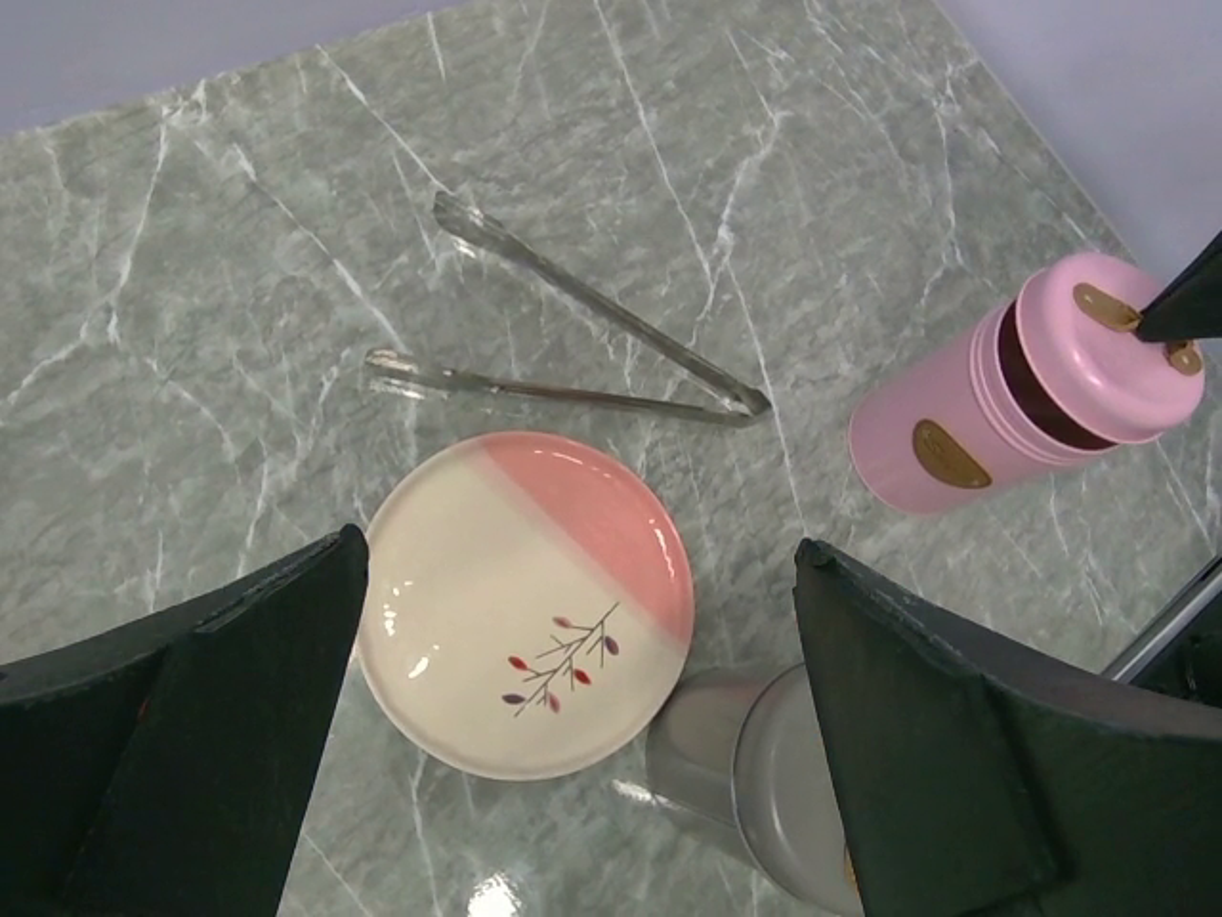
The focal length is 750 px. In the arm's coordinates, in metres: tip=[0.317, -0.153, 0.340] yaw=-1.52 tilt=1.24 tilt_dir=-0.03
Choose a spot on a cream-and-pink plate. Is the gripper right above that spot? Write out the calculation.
Cream-and-pink plate: at (524, 640)
Going straight down, the gripper lands at: (474, 670)
Gap right in the picture ≈ 0.029 m
Gap up in the picture ≈ 0.018 m
Picture right, in the arm's axes = (cos(yaw), sin(yaw)) = (cos(-1.52), sin(-1.52)) = (0.051, -0.999)
Picture up, in the arm's axes = (-sin(yaw), cos(yaw)) = (0.999, 0.051)
Move = gap right × picture right + gap up × picture up = 0.029 × (0.051, -0.999) + 0.018 × (0.999, 0.051) = (0.019, -0.028) m
Target = tip + move = (0.317, -0.153) + (0.019, -0.028) = (0.336, -0.181) m
Distance to move = √(0.019² + (-0.028)²) = 0.034 m
Lined up (within 0.02 m)? 0.034 ≥ 0.02, so no
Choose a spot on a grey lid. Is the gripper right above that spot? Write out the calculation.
Grey lid: at (791, 826)
Going straight down, the gripper lands at: (474, 670)
Gap right in the picture ≈ 0.123 m
Gap up in the picture ≈ -0.069 m
Picture right, in the arm's axes = (cos(yaw), sin(yaw)) = (cos(-1.52), sin(-1.52)) = (0.051, -0.999)
Picture up, in the arm's axes = (-sin(yaw), cos(yaw)) = (0.999, 0.051)
Move = gap right × picture right + gap up × picture up = 0.123 × (0.051, -0.999) + (-0.069) × (0.999, 0.051) = (-0.063, -0.126) m
Target = tip + move = (0.317, -0.153) + (-0.063, -0.126) = (0.254, -0.279) m
Distance to move = √((-0.063)² + (-0.126)²) = 0.141 m
Lined up (within 0.02 m)? 0.141 ≥ 0.02, so no
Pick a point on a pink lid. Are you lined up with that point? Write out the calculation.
Pink lid: at (1114, 381)
Going straight down, the gripper lands at: (474, 670)
Gap right in the picture ≈ 0.298 m
Gap up in the picture ≈ 0.136 m
Picture right, in the arm's axes = (cos(yaw), sin(yaw)) = (cos(-1.52), sin(-1.52)) = (0.051, -0.999)
Picture up, in the arm's axes = (-sin(yaw), cos(yaw)) = (0.999, 0.051)
Move = gap right × picture right + gap up × picture up = 0.298 × (0.051, -0.999) + 0.136 × (0.999, 0.051) = (0.151, -0.291) m
Target = tip + move = (0.317, -0.153) + (0.151, -0.291) = (0.468, -0.444) m
Distance to move = √(0.151² + (-0.291)²) = 0.328 m
Lined up (within 0.02 m)? 0.328 ≥ 0.02, so no
